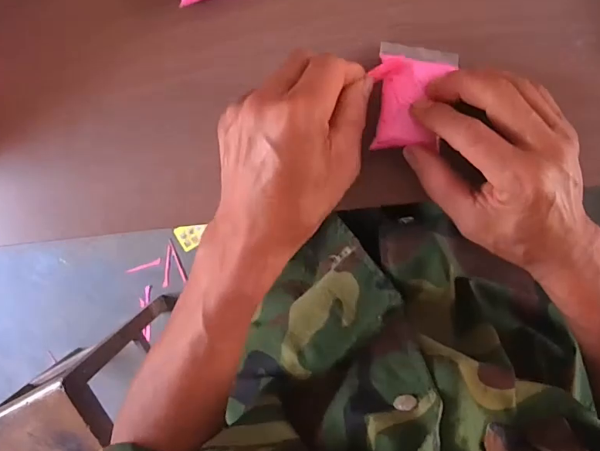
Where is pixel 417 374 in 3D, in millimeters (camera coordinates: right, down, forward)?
(78, 97, 293)

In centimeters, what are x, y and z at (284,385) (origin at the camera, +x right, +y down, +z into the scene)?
(-1.2, 13.2, 37.8)

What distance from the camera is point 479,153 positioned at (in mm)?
254

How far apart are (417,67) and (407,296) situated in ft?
0.617

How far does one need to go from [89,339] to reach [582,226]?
48.89 inches

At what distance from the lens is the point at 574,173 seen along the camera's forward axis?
257mm

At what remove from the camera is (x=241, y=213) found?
278mm

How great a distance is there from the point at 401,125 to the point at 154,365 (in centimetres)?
23.3

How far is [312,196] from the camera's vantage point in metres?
0.269

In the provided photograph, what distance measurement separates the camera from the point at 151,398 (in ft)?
0.985

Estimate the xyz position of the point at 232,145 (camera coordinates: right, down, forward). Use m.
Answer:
(-0.040, -0.047, 0.274)

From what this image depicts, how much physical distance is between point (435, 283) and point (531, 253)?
115mm

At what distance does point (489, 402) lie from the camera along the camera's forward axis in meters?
0.282

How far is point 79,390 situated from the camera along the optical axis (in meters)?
0.715

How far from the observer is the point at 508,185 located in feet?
0.823

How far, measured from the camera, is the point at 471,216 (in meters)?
0.283

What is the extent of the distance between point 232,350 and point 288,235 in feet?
0.296
